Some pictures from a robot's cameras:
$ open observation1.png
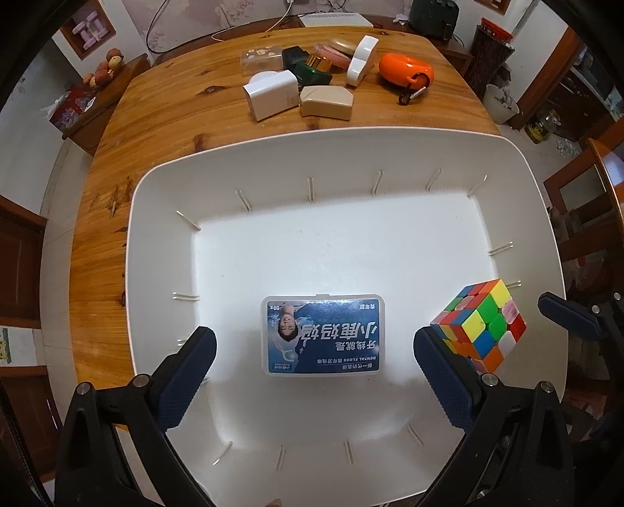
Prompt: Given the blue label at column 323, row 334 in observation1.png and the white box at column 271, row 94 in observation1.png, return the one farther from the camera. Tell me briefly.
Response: The white box is more distant.

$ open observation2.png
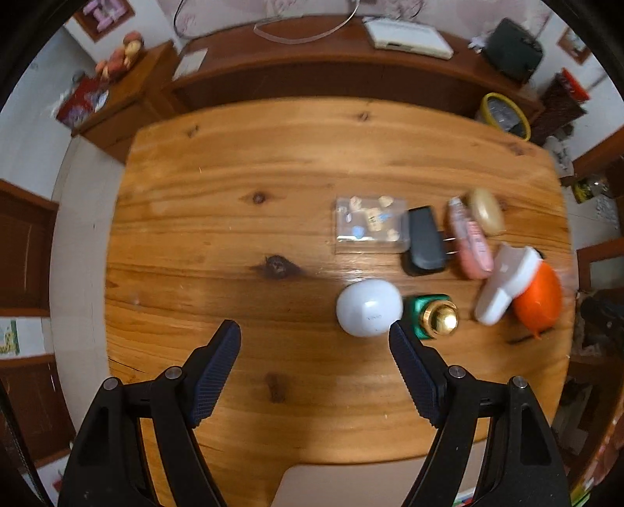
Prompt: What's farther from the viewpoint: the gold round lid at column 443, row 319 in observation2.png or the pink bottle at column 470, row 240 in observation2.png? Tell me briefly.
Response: The pink bottle, it's more distant.

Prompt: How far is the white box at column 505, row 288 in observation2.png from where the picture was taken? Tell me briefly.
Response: Somewhere near 16.0 cm.

